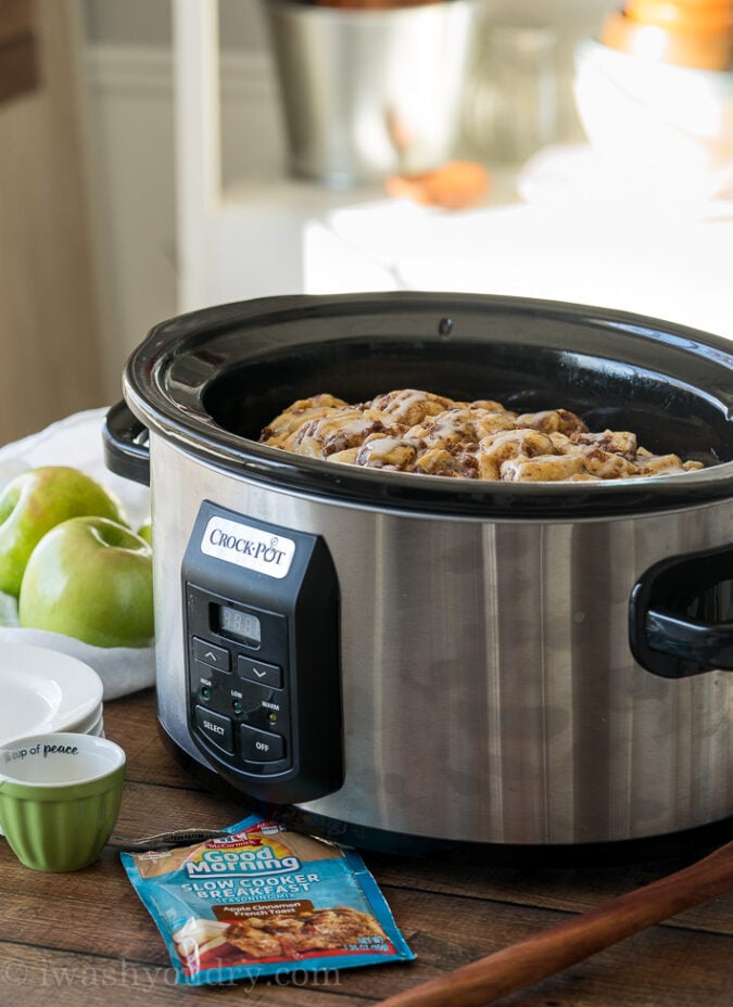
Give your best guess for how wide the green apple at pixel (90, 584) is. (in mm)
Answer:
74
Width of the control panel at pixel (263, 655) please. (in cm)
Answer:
7.2
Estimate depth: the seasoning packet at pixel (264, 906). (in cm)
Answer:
98.0
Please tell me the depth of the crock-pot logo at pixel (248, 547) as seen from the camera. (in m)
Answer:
1.006
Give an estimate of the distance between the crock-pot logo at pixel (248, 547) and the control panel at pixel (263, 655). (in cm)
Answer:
5.3
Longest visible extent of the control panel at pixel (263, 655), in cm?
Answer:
13.8
